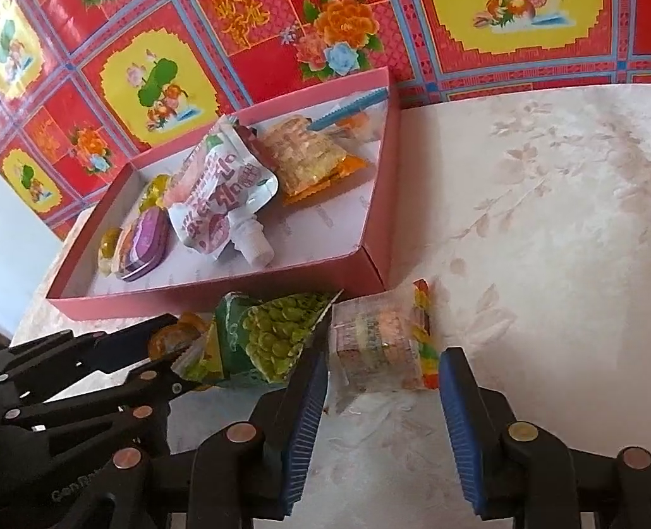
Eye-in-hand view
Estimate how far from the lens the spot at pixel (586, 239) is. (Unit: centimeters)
13.6 centimetres
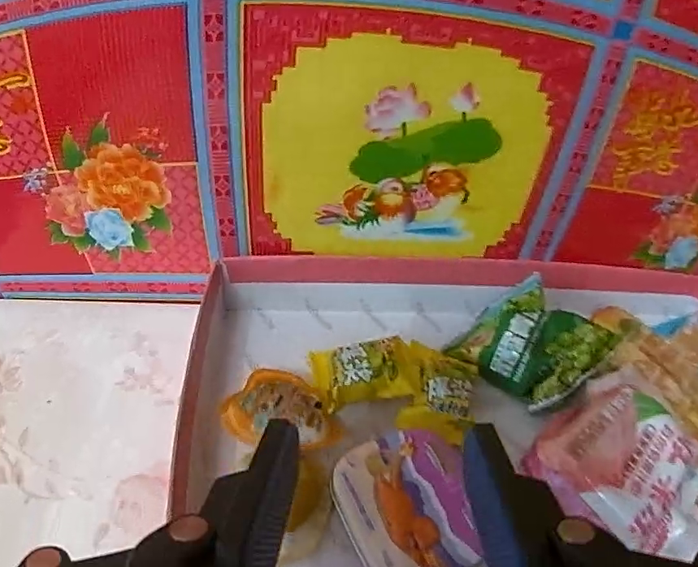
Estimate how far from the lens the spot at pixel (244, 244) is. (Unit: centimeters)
22.0 centimetres
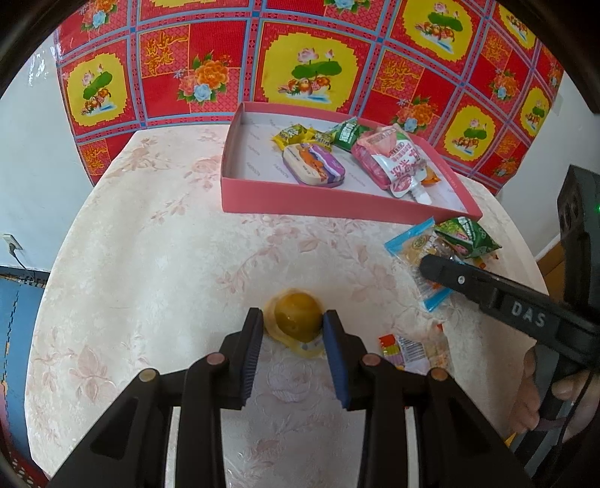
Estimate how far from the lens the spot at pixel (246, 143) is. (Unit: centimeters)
22.7 centimetres
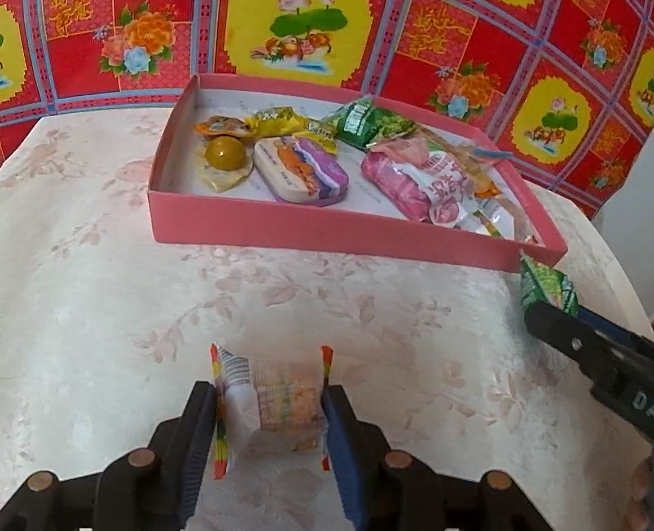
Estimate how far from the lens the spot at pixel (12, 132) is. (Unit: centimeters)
21.7 centimetres
